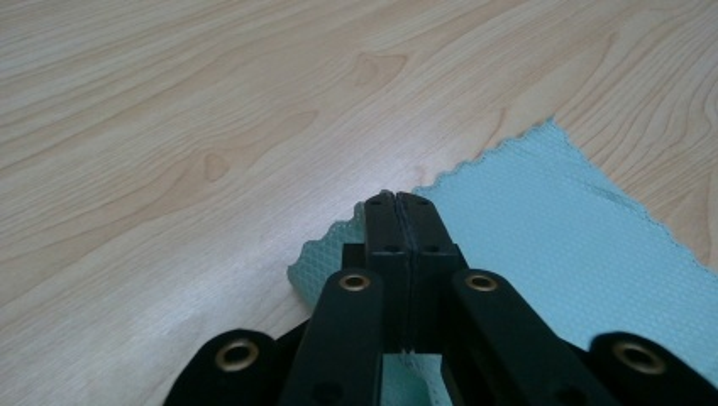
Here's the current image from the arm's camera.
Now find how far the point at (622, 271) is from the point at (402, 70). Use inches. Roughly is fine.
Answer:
approx. 6 inches
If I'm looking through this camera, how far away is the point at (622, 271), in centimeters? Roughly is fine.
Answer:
approx. 16 centimeters
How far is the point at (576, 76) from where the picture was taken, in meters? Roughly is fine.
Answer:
approx. 0.22 meters
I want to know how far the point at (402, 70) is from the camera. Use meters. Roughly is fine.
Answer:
approx. 0.21 meters
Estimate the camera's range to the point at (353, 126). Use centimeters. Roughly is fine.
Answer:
approx. 19 centimeters
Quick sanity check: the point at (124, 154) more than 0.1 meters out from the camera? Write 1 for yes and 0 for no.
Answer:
1
